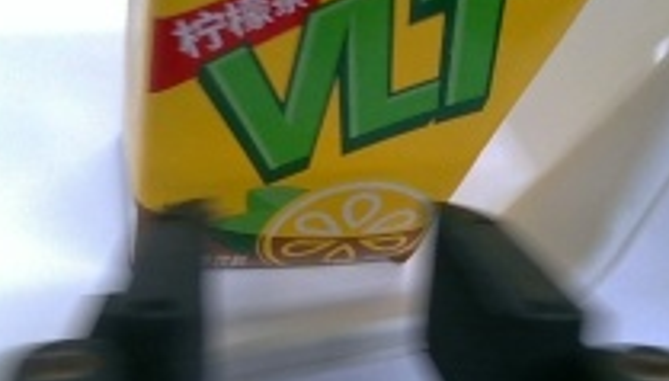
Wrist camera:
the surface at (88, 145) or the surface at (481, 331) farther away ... The surface at (88, 145)
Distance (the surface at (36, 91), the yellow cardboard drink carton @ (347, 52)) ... 105 millimetres
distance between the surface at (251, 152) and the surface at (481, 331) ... 41 millimetres
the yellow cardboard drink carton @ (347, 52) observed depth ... 92 millimetres
